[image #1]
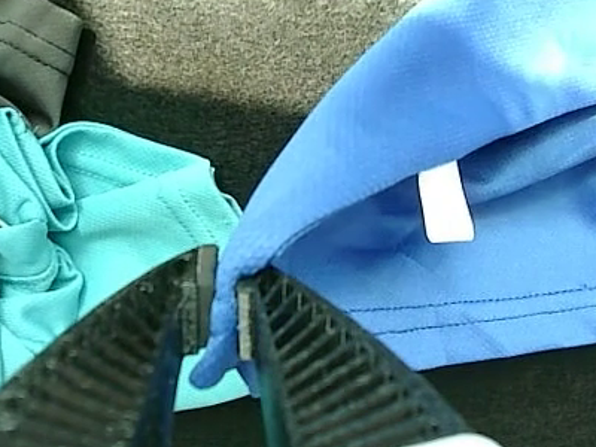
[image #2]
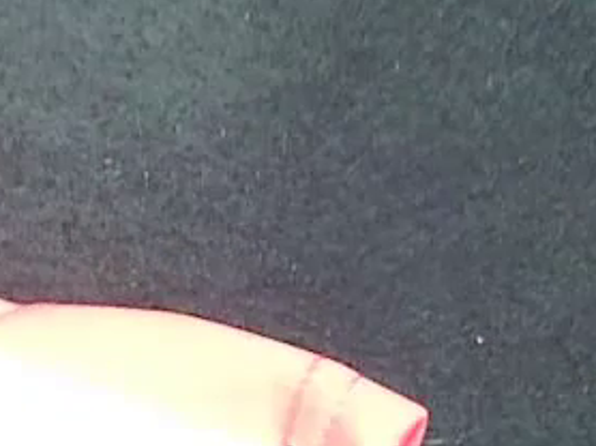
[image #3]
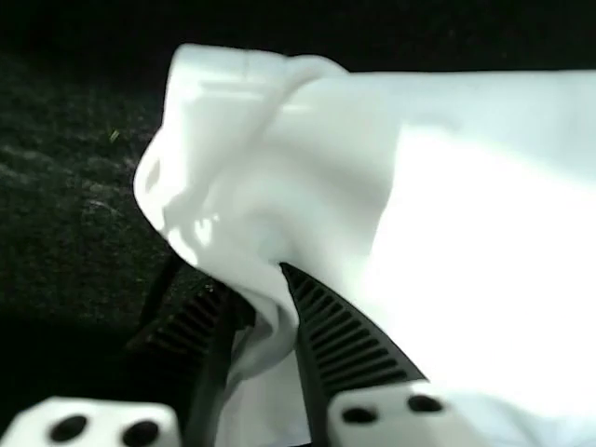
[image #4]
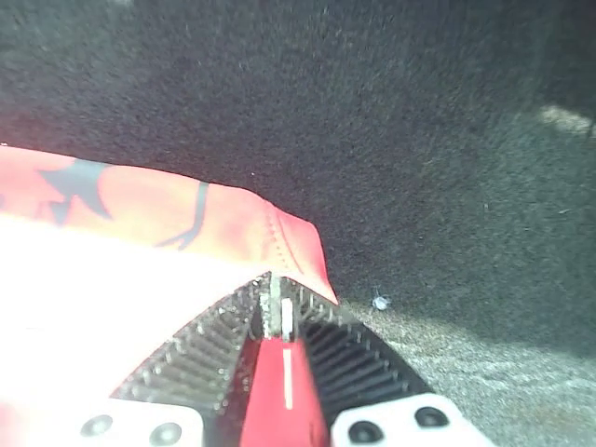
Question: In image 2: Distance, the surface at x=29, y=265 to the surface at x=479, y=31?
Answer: Close to 3.8 inches.

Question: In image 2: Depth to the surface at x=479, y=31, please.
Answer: It's roughly 7.3 inches from the lens.

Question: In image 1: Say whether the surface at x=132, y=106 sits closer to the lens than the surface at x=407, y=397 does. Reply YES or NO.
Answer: NO

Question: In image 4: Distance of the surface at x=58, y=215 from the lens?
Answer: Somewhere near 6.3 inches.

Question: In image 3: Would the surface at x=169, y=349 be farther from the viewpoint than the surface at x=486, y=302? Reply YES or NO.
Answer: NO

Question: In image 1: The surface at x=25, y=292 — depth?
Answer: 8.5 inches from the camera.

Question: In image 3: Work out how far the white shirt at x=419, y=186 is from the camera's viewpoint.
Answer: Roughly 5.8 inches.

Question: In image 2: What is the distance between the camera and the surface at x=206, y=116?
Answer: Its depth is about 7.4 inches.

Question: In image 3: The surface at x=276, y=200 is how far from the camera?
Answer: That's 5.8 inches.

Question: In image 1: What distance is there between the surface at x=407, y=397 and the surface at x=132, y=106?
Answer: Straight line: 6.1 inches.

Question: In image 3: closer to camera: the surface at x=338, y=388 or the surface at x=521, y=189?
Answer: The surface at x=338, y=388 sits closer.

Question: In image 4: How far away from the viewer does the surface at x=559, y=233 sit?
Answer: Its depth is about 8.1 inches.

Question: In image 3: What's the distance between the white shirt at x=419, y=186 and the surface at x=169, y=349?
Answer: About 3.9 inches apart.

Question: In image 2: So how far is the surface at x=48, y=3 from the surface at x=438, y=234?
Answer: approx 3.3 inches

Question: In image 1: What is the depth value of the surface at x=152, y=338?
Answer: The camera is 4.2 inches from the surface at x=152, y=338.

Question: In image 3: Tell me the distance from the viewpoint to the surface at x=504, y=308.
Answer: It's about 6.3 inches away.

